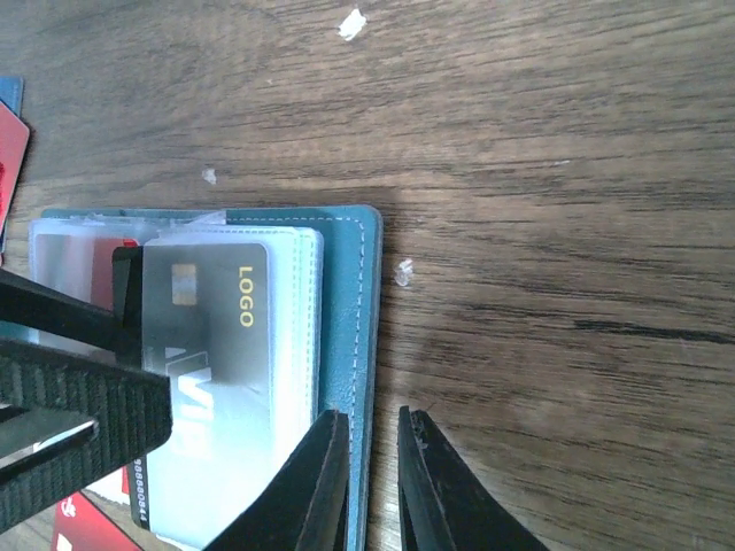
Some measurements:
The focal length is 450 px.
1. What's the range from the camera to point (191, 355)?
It's about 119 mm away.
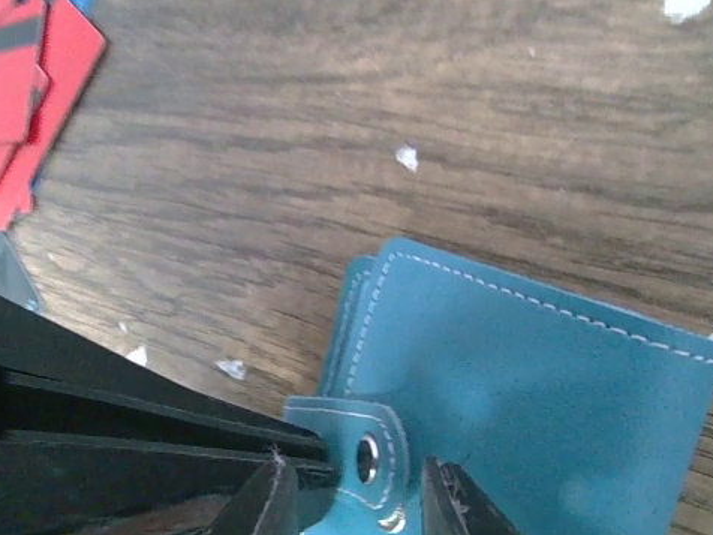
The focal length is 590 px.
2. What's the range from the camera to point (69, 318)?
It's about 201 mm away.
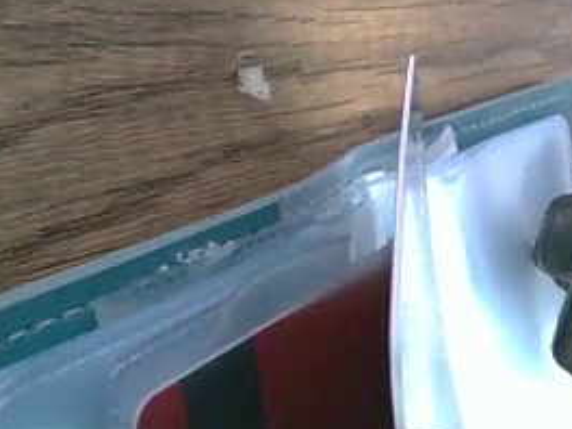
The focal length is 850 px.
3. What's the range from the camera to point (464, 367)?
It's about 143 mm away.
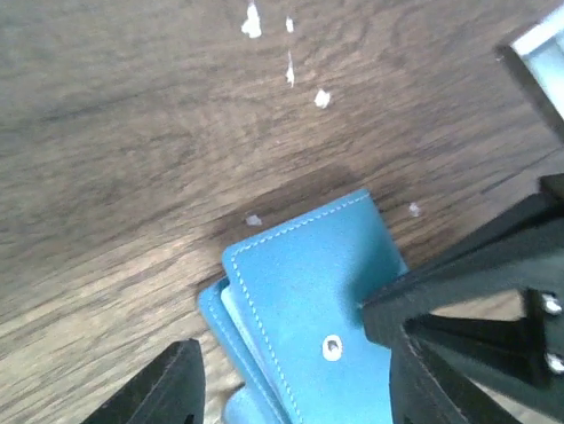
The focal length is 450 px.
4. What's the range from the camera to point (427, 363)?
It's about 77 mm away.
